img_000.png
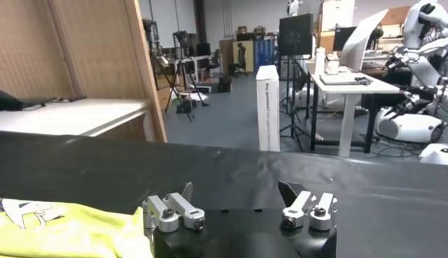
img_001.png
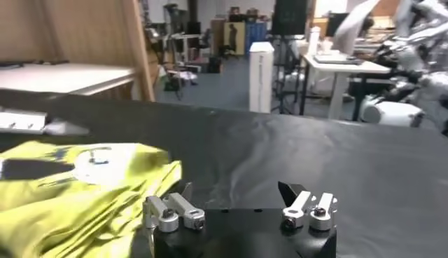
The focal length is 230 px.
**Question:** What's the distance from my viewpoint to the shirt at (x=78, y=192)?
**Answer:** 0.8 ft.

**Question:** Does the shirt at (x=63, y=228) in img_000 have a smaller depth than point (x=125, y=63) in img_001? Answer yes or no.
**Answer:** Yes.

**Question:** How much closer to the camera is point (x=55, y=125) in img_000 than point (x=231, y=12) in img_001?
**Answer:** 18.4 ft.

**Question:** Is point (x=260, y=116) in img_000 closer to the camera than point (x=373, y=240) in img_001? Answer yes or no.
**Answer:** No.

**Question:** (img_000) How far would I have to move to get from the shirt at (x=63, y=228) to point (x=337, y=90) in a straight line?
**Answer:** 4.0 ft.

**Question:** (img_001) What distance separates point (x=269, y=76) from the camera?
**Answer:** 3.9 ft.

